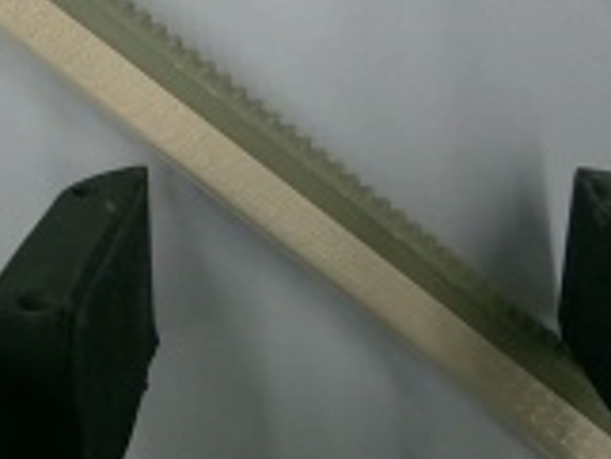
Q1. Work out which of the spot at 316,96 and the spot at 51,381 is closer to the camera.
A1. the spot at 51,381

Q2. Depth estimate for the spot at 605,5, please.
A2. 10.5 cm

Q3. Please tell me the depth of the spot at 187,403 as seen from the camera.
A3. 10.6 cm

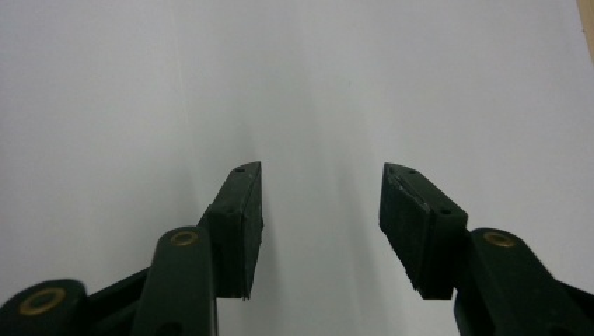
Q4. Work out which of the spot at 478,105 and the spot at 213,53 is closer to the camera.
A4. the spot at 213,53

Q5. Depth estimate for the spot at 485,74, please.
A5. 21.9 cm

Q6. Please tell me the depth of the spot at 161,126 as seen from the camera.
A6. 13.0 cm

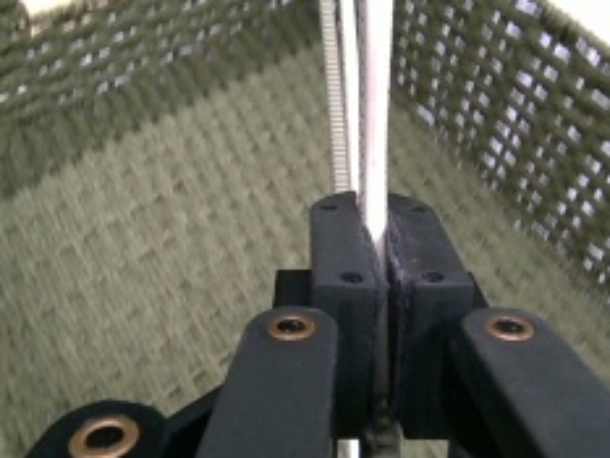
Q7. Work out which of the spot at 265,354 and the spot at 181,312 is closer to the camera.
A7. the spot at 265,354

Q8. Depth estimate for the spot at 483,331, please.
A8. 7.5 cm

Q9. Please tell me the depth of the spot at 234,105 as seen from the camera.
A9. 35.0 cm

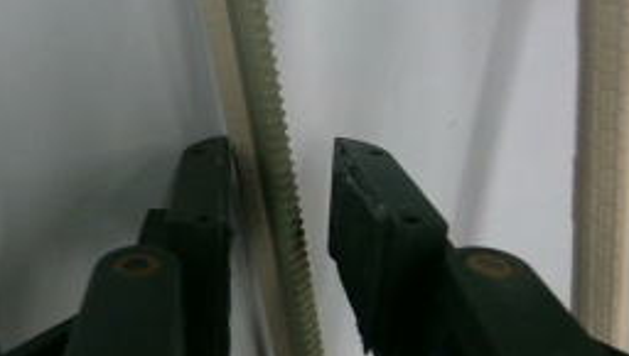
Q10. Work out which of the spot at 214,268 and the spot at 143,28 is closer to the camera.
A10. the spot at 214,268

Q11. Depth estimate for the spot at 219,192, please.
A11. 7.5 cm

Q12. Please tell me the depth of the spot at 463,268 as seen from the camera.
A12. 7.2 cm

